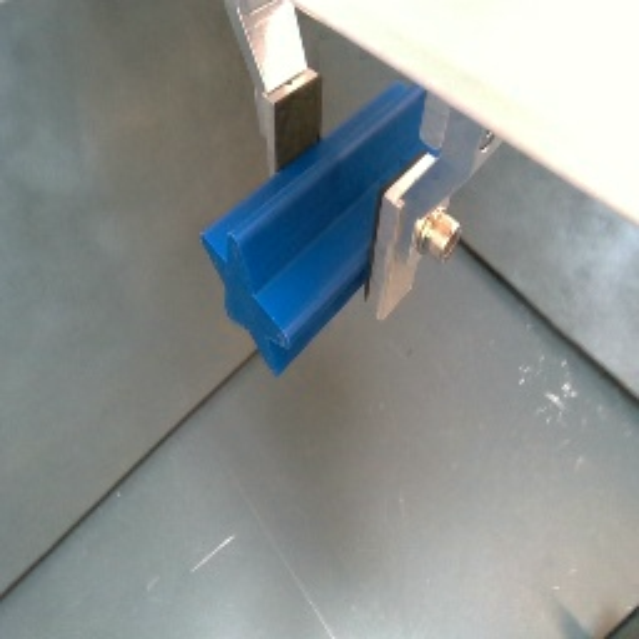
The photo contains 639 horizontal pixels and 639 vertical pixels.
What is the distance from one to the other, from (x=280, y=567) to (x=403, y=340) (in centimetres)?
15.8

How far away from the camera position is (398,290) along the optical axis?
13.0 centimetres

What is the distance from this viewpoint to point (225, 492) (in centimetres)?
26.1

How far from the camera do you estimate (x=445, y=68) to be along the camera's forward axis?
0.070m

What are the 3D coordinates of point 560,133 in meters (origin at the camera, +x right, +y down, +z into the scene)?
(0.039, -0.022, 0.061)

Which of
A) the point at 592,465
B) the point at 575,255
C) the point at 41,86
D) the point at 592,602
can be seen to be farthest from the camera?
the point at 575,255

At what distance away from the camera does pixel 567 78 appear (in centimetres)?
6.0

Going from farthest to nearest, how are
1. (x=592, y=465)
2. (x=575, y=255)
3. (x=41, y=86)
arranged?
(x=575, y=255)
(x=592, y=465)
(x=41, y=86)

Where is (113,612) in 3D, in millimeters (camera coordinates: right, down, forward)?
(-118, 130, 230)

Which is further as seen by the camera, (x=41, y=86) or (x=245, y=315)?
(x=41, y=86)

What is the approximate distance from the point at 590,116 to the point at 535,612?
0.256m

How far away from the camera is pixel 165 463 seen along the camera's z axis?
0.269 meters

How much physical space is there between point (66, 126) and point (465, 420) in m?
0.299

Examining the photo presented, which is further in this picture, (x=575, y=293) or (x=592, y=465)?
(x=575, y=293)

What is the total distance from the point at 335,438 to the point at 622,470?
206mm

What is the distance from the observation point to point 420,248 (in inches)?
4.65

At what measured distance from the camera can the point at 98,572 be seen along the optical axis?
0.239 metres

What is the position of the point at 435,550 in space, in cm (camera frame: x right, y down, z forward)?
(8.0, 11.0, 25.0)

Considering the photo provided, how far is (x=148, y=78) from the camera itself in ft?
0.797

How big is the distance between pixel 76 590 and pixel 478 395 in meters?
0.289

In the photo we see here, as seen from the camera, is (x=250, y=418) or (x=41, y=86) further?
(x=250, y=418)

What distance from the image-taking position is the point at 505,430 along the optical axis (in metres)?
0.287

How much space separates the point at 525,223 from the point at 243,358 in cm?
24.9
